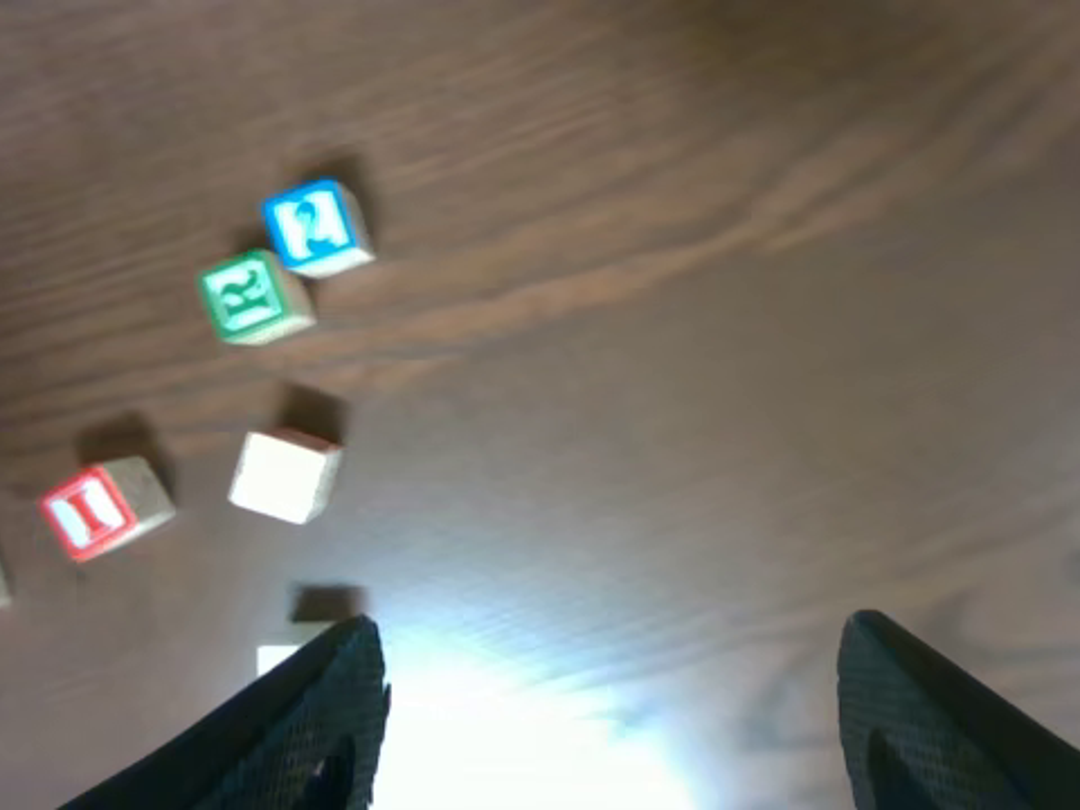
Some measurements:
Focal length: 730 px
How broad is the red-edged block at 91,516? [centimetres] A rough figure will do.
approx. 3 cm
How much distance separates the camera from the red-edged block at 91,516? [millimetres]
approx. 293 mm
